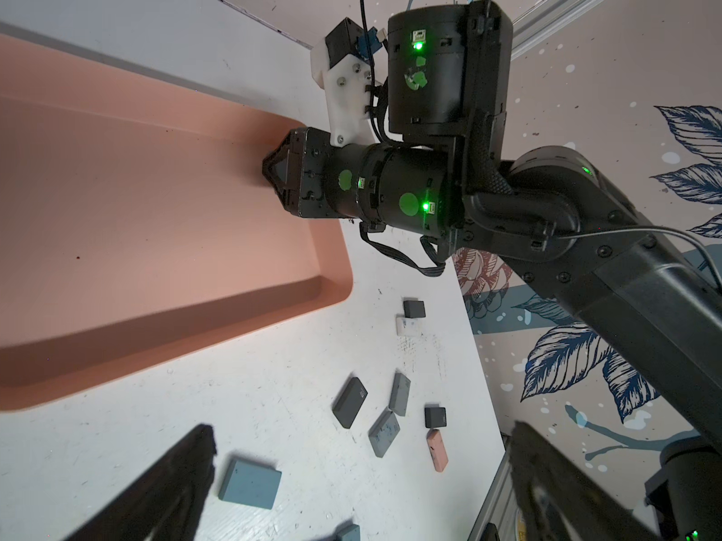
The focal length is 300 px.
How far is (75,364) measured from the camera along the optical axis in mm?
185

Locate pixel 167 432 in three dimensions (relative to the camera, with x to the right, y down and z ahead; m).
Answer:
(-0.135, 0.106, 0.214)

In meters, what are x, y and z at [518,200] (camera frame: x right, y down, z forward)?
(0.082, -0.034, 0.157)

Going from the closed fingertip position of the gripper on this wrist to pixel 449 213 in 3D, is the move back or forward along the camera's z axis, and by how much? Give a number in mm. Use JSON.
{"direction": "forward", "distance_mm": 95}

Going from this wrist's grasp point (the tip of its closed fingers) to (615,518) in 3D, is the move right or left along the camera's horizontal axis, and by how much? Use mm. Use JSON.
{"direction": "right", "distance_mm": 51}

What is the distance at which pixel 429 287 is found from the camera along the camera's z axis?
21.17 inches

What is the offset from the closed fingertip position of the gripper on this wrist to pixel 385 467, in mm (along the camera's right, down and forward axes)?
(29, 169, 266)

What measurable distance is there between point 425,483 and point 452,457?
8.2 cm

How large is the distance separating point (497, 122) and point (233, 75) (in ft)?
0.935

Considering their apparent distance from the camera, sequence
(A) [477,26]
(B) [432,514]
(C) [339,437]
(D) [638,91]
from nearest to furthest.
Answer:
(A) [477,26]
(C) [339,437]
(B) [432,514]
(D) [638,91]

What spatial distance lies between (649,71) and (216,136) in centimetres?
62.0

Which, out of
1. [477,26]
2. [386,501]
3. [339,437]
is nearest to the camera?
[477,26]

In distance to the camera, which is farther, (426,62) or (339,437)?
(339,437)

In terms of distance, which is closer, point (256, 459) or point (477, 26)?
point (477, 26)

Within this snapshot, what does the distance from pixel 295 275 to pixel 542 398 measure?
580 millimetres

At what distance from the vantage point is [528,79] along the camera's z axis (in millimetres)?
563

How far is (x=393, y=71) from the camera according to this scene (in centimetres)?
17.5

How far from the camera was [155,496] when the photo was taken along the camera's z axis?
0.227ft

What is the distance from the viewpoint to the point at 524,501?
0.293ft

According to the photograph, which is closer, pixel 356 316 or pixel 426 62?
pixel 426 62

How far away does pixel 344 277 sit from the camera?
1.118 ft

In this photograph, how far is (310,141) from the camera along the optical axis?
23.1cm

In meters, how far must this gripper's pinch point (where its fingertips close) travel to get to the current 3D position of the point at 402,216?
0.142

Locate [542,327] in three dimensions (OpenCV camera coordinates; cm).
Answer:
(35.6, 10.4, 59.9)

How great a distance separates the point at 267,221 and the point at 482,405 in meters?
0.516

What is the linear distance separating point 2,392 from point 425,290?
1.554ft

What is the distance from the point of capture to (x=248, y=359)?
0.267m
